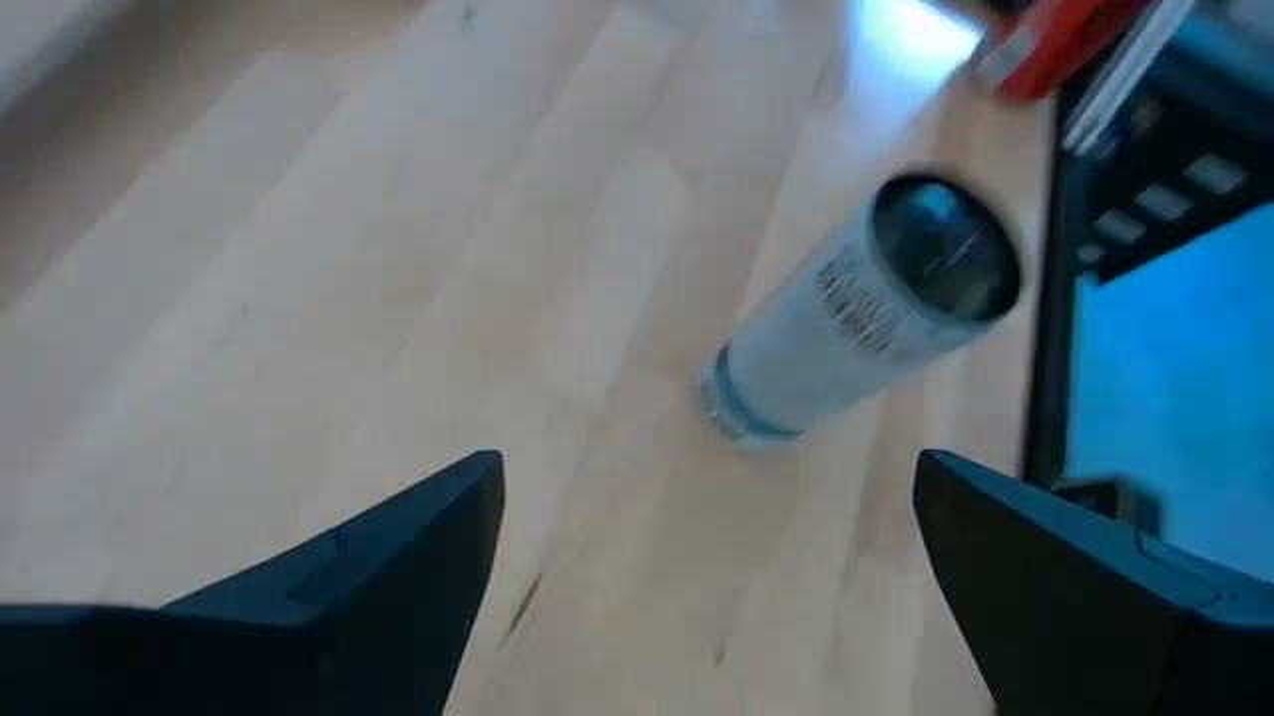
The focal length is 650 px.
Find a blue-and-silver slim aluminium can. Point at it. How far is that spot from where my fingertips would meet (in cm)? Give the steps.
Where the fingertips would meet: at (702, 478), depth ≈ 11.0 cm
Blue-and-silver slim aluminium can: at (904, 287), depth ≈ 18.5 cm
Forward = object depth - fingertip depth = 18.5 - 11.0 = 7.5 cm
Right of the fingertips ≈ 6.5 cm
Down from the fingertips ≈ -4.2 cm
Distance = sqrt(forward^2 + right^2 + down^2) = sqrt(7.5^2 + 6.5^2 + (-4.2)^2) = 10.8 cm
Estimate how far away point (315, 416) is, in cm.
27.1
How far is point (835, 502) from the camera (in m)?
0.326
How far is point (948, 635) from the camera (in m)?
0.319
